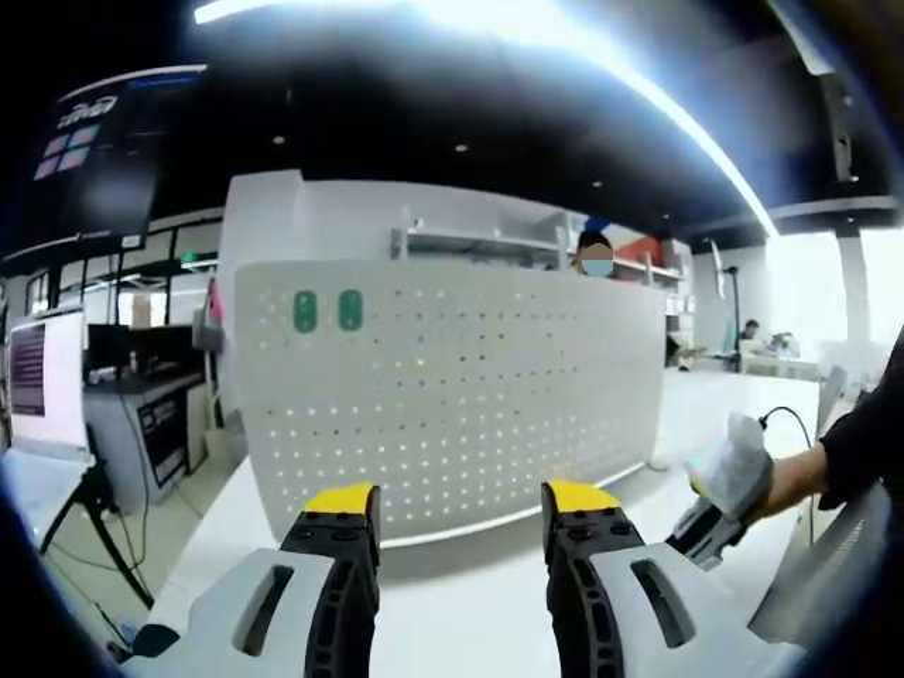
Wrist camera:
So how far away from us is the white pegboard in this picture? 359 millimeters.
